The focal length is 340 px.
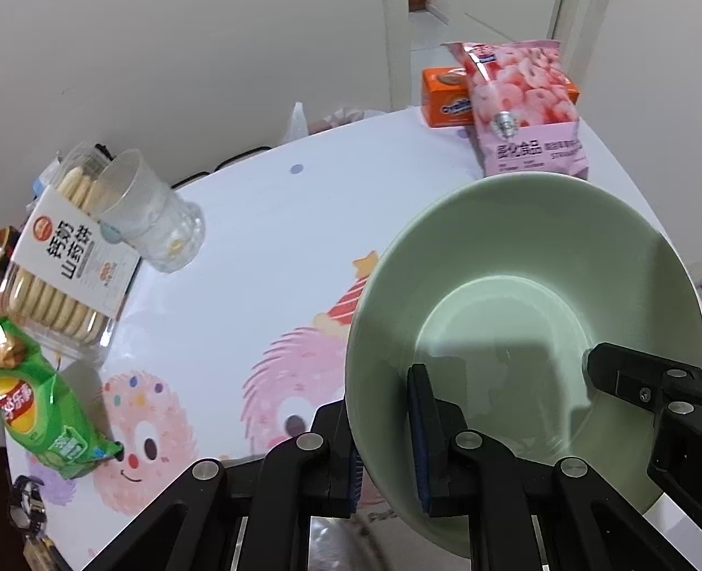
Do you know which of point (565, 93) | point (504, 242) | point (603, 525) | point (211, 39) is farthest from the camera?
point (211, 39)

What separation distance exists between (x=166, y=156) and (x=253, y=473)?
109.7cm

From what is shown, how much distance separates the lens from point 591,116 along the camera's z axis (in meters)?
0.918

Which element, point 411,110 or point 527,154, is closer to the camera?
point 527,154

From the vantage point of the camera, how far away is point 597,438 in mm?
114

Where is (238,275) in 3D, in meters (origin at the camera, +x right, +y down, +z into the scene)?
(-0.109, -0.009, 0.322)

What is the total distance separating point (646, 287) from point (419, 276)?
0.102 meters

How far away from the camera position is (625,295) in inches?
4.58

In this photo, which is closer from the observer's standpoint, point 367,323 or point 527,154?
point 367,323

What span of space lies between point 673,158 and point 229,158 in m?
1.411

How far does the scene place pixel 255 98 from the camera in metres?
0.827

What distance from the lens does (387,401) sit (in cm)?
11.1

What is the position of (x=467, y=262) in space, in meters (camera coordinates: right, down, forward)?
(0.047, -0.009, 0.133)

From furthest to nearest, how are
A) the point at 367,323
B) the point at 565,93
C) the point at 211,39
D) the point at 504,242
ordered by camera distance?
1. the point at 211,39
2. the point at 565,93
3. the point at 504,242
4. the point at 367,323

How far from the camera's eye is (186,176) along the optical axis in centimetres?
101.9

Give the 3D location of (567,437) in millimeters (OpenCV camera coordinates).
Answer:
(97, 71, 124)

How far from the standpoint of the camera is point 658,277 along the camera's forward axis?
0.332ft

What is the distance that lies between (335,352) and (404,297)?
0.171 meters

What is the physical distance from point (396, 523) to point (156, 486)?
0.752ft

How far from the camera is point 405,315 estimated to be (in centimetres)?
12.5

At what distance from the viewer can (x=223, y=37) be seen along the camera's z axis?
2.077 ft

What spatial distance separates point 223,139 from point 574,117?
94.8cm

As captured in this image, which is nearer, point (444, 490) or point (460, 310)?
point (444, 490)
